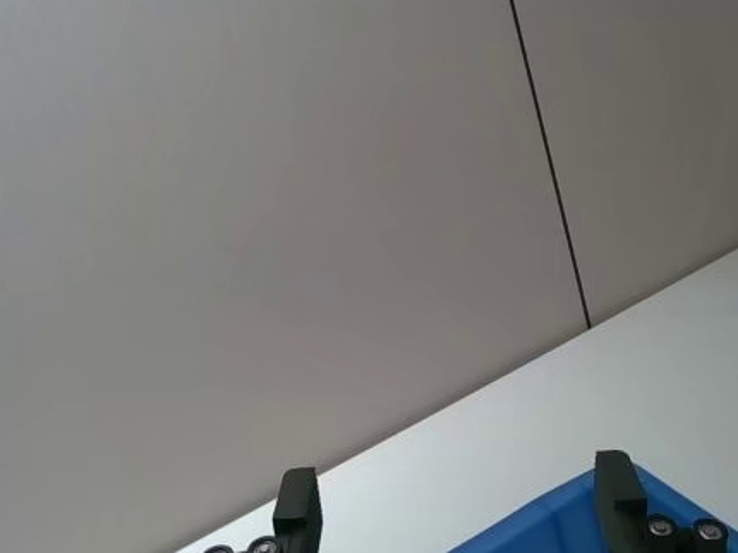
Of the two, the spot at (261, 279) and the spot at (294, 497), which one is farther back?
Answer:
the spot at (261, 279)
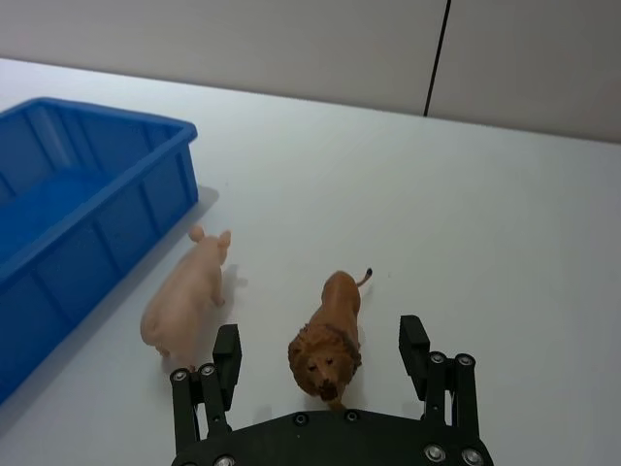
Of the two, the spot at (273, 234) and the pig @ (184, 296), which one is farther back?
Answer:
the spot at (273, 234)
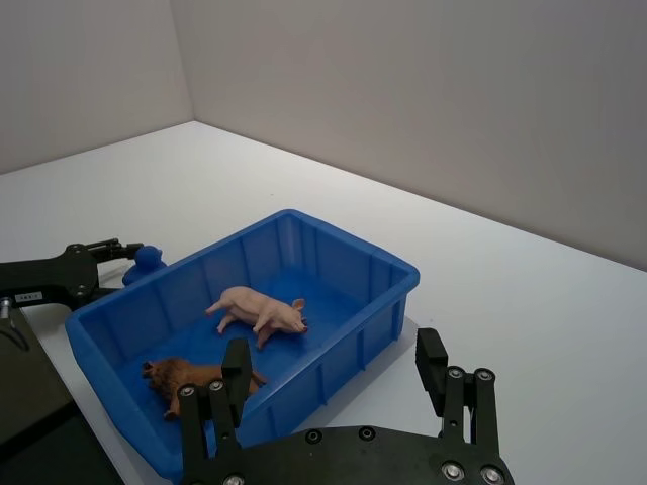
Of the two, the pig @ (260, 308) and the spot at (567, 135), which one is farther back?
Answer:
the spot at (567, 135)
